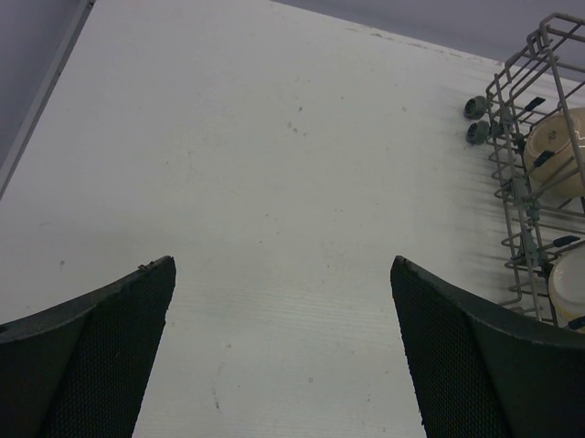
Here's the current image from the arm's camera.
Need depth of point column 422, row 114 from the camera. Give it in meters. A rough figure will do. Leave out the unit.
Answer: 0.54
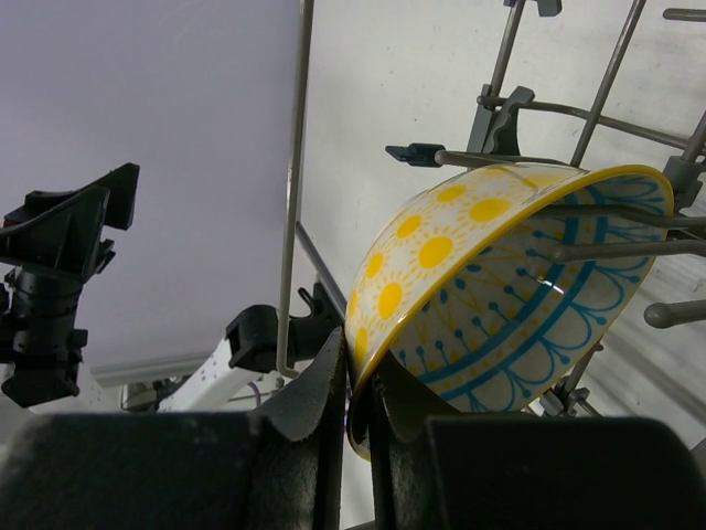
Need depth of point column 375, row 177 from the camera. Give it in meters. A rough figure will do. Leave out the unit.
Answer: 0.48
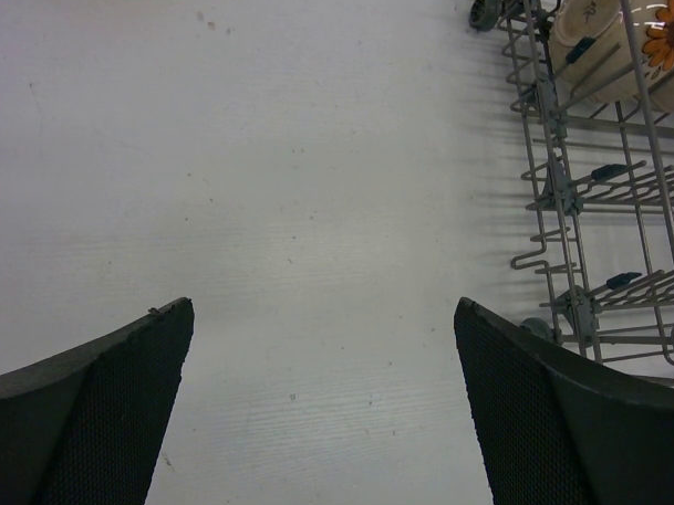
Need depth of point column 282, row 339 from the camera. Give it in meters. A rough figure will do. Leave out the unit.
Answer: 0.34
